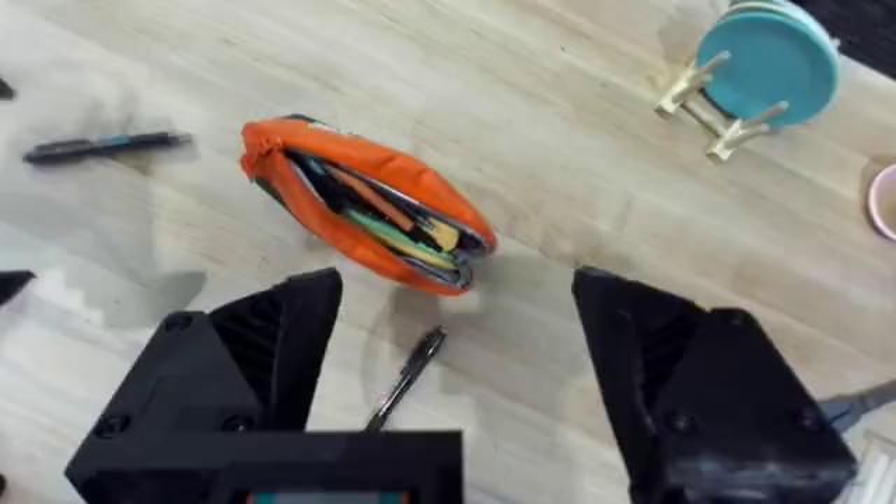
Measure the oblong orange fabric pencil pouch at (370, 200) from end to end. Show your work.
Actual span ≈ 21.4 cm
Opposite edges: (244, 129), (473, 259)
Apparent span = √((473 − 244)² + (259 − 129)²) = 263 px
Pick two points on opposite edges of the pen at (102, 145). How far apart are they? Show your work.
Actual span ≈ 14.4 cm
Opposite edges: (24, 156), (189, 135)
Apparent span = √((189 − 24)² + (156 − 135)²) = 166 px
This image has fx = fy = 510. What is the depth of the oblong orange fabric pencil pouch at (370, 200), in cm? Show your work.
Depth = focal length × actual span ÷ apparent span = 510 × 21.4 ÷ 263 = 41.5 cm
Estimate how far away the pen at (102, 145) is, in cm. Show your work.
Depth = focal length × actual span ÷ apparent span = 510 × 14.4 ÷ 166 = 44.2 cm
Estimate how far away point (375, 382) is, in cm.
47.3
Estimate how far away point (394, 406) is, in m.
0.47
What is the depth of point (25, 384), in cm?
45.7
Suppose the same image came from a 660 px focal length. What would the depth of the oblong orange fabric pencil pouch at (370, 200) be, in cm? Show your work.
Depth = focal length × actual span ÷ apparent span = 660 × 21.4 ÷ 263 = 53.7 cm
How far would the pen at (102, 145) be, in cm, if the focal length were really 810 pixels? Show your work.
Depth = focal length × actual span ÷ apparent span = 810 × 14.4 ÷ 166 = 70.3 cm
